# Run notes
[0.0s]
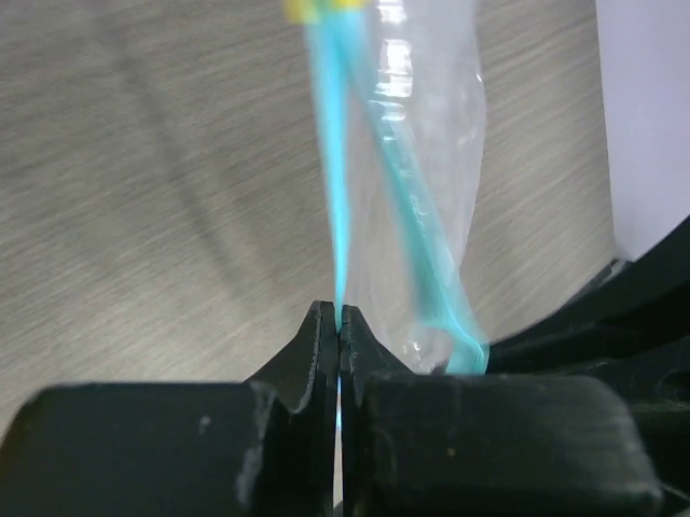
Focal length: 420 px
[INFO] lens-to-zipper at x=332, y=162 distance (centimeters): 31.1
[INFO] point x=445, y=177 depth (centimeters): 37.1
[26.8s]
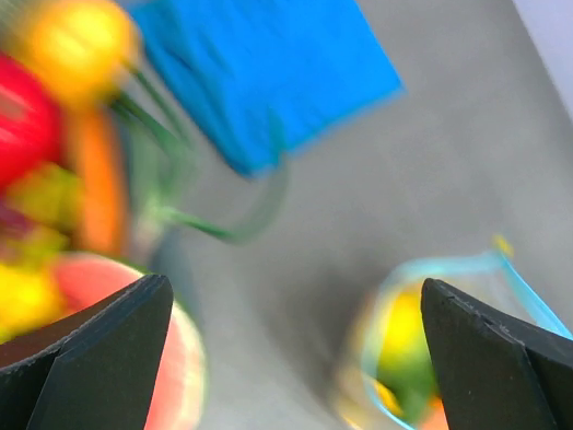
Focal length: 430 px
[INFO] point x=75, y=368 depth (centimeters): 8.6
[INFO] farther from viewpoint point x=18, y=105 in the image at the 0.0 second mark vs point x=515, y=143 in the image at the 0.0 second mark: point x=515, y=143 in the image at the 0.0 second mark
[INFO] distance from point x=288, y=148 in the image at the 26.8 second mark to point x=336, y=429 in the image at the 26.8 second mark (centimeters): 29.6
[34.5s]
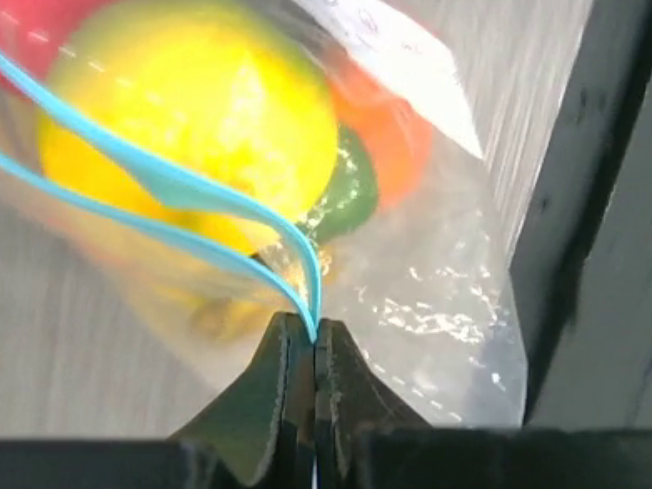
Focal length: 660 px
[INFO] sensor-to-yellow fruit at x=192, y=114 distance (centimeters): 14.8
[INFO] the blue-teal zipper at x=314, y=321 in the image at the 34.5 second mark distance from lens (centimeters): 13.5
